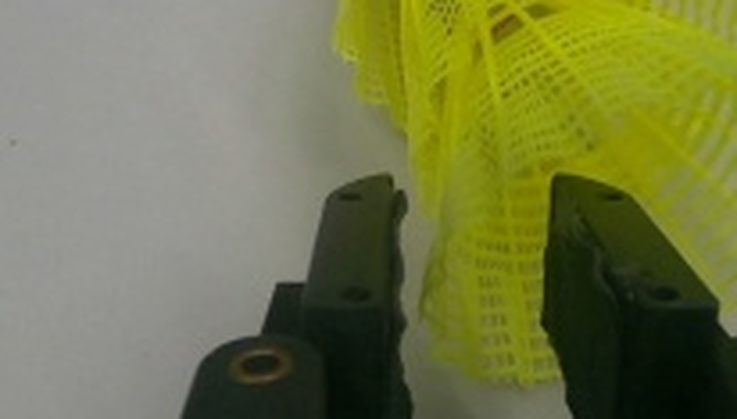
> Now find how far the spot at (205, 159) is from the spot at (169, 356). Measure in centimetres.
3.9cm
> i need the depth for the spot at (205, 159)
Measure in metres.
0.149m
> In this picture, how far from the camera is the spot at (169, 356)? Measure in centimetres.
12.8cm
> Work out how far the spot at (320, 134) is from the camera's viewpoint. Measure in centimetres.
15.3cm
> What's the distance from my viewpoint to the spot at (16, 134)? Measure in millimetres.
150mm
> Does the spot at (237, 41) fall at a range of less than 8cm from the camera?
no
